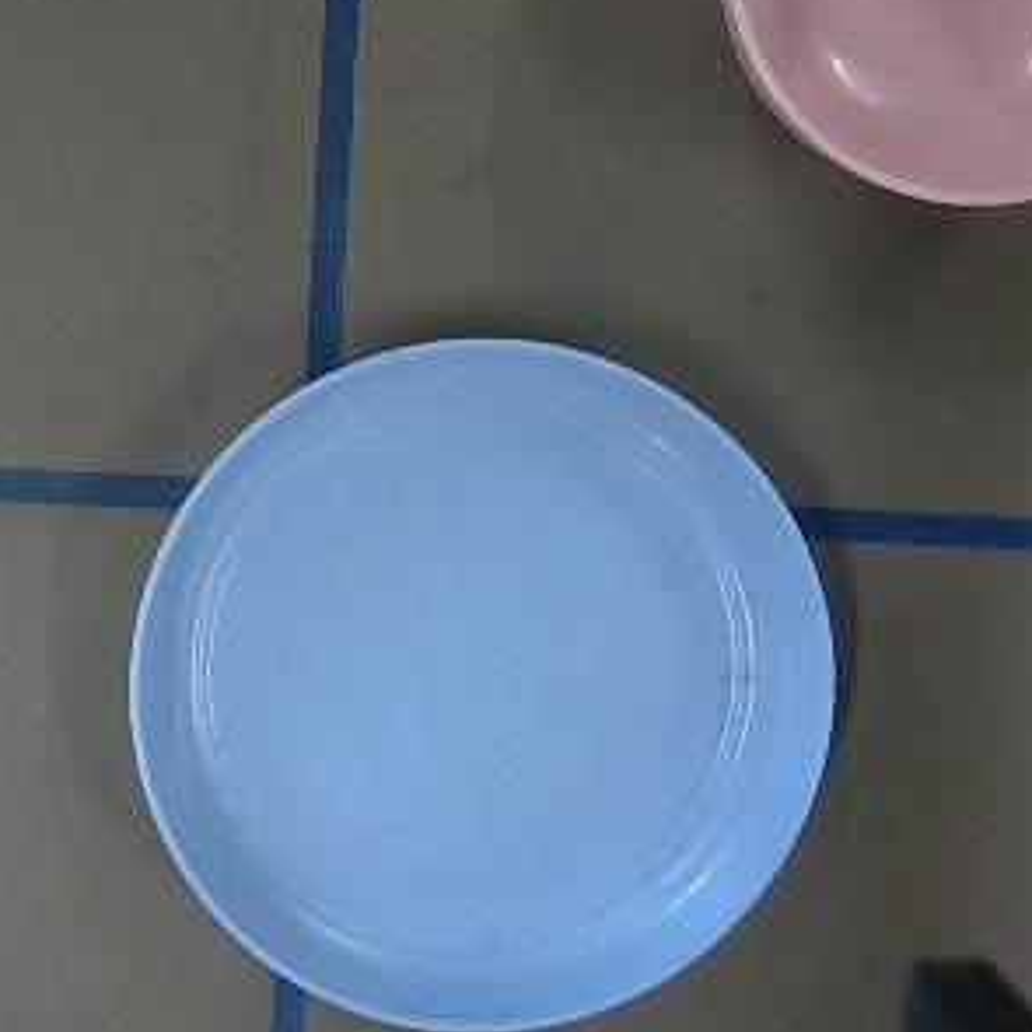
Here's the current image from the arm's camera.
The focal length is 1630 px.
**How wide does the blue plate at pixel (x=484, y=669) measure?**
About 20.2 cm

